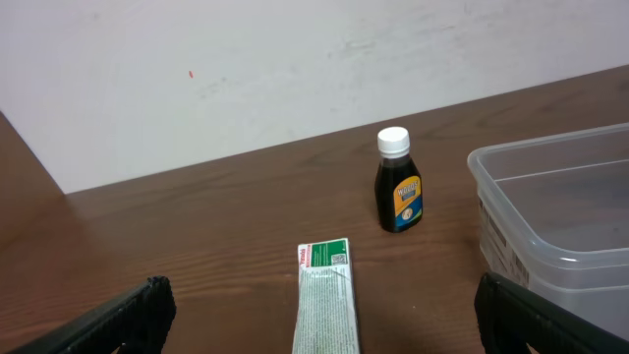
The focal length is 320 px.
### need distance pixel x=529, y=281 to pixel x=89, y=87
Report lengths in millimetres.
I get 682 millimetres.

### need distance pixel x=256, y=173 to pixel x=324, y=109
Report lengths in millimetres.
I get 176 millimetres.

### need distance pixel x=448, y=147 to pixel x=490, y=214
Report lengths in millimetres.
I get 270 millimetres.

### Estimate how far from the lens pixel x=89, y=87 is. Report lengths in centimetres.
The camera is 55.8 centimetres from pixel x=89, y=87.

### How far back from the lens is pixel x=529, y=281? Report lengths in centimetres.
It's about 19.4 centimetres away.

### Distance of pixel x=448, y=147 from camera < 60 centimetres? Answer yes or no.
Yes.

